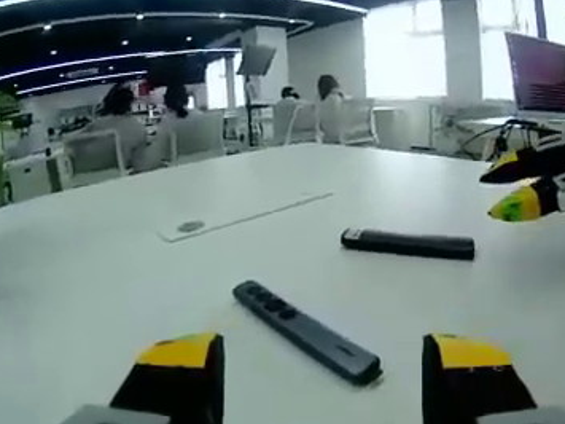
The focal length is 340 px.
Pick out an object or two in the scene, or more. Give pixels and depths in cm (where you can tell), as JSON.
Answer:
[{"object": "plain black remote", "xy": [408, 243], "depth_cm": 34.2}, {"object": "white table", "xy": [72, 314], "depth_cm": 27.3}, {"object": "slim dark grey laser pointer", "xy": [306, 332], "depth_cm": 22.6}, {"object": "flat cable cover", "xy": [191, 228]}]

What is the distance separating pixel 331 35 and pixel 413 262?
635.4 centimetres

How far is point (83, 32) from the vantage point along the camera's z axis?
15.091ft

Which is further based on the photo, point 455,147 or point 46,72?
point 46,72

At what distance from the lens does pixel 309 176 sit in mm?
736

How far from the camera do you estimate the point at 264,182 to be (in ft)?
2.358

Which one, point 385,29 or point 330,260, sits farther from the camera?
point 385,29

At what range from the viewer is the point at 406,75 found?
4708 millimetres

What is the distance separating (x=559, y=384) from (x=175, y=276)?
13.93 inches

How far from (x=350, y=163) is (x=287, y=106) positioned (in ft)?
7.429

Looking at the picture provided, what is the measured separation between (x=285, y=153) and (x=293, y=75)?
6139 millimetres

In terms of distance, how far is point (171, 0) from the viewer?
428.2 cm

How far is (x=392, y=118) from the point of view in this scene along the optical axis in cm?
431.7

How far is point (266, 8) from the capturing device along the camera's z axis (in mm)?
5160

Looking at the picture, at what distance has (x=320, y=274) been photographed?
32.5 centimetres

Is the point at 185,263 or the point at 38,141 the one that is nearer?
the point at 185,263

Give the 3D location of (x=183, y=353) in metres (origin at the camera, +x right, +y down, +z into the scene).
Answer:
(-0.031, 0.044, 0.095)

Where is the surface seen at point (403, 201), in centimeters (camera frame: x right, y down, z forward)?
(19.2, -1.5, 50.9)
